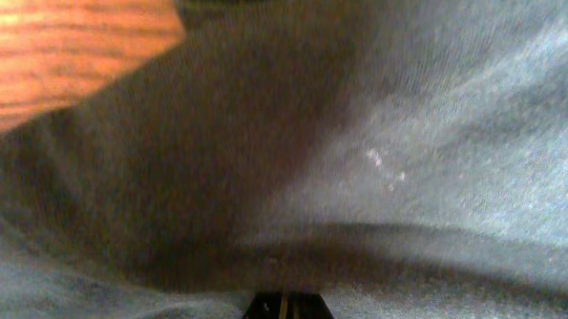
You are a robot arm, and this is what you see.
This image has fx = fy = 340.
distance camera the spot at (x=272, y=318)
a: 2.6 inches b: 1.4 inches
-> a: 2.6 inches
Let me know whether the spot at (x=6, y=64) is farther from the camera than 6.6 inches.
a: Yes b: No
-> b: No
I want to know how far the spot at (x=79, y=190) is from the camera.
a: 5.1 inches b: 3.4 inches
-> b: 3.4 inches
